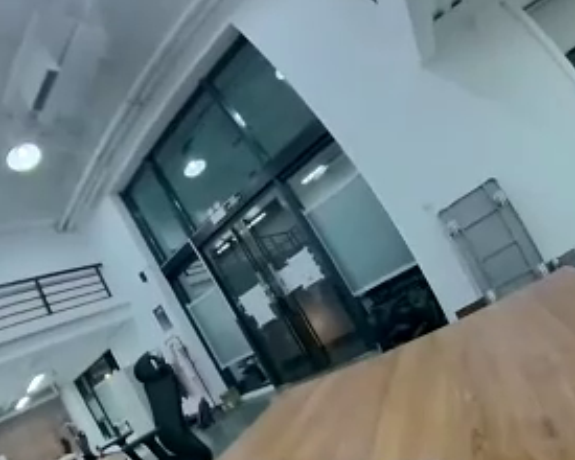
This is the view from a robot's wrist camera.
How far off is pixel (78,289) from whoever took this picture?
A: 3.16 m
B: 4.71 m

B

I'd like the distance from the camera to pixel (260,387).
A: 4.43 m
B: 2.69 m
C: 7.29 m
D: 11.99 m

A

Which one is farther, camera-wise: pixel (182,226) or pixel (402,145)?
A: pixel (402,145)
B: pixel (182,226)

B

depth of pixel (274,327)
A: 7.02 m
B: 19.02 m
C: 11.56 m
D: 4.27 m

D

